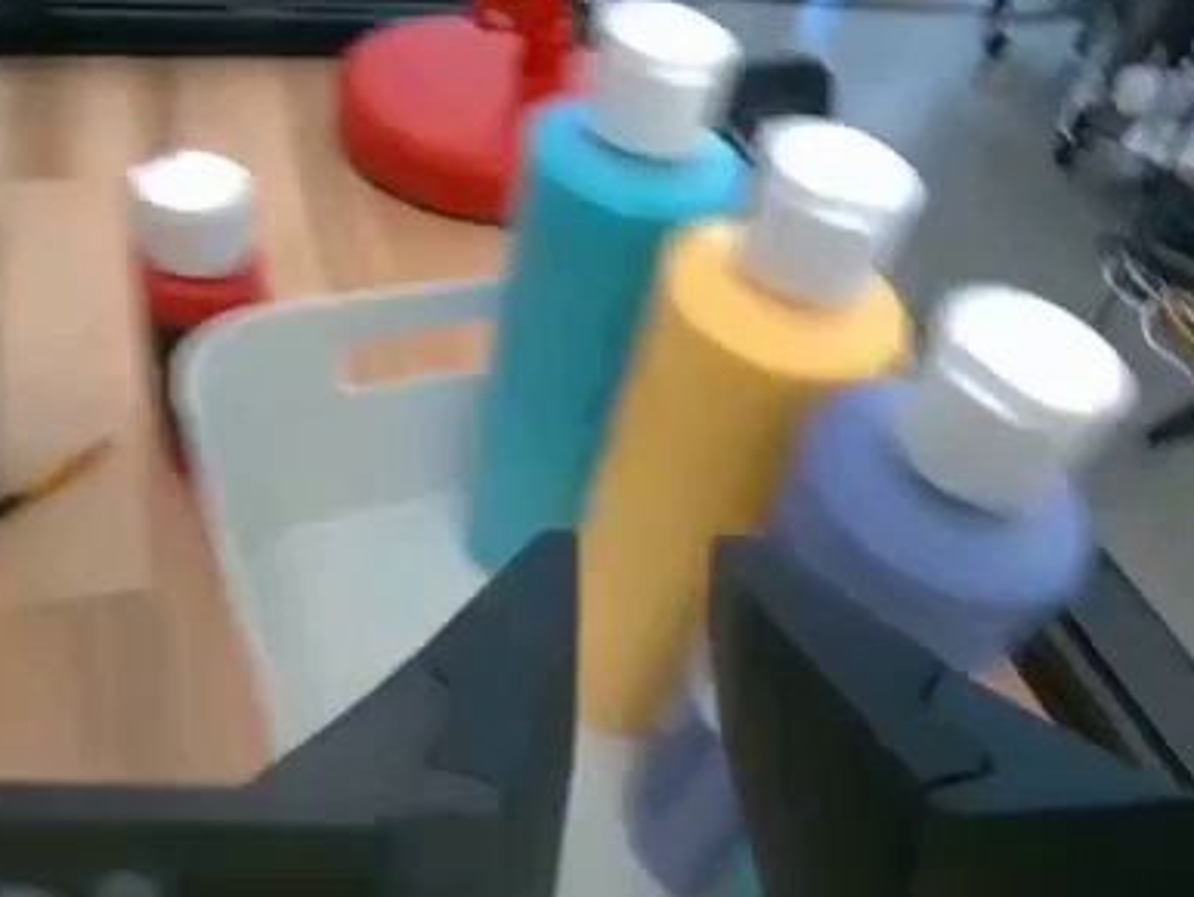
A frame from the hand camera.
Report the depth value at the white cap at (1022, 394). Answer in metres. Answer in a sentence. The white cap at (1022, 394) is at a depth of 0.140 metres.
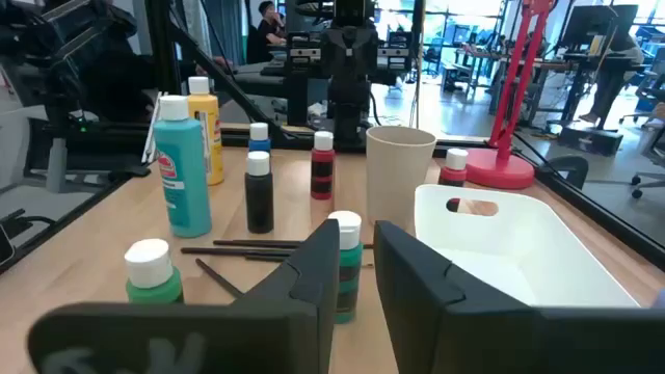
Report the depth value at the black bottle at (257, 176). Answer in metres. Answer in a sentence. The black bottle at (257, 176) is at a depth of 0.390 metres.
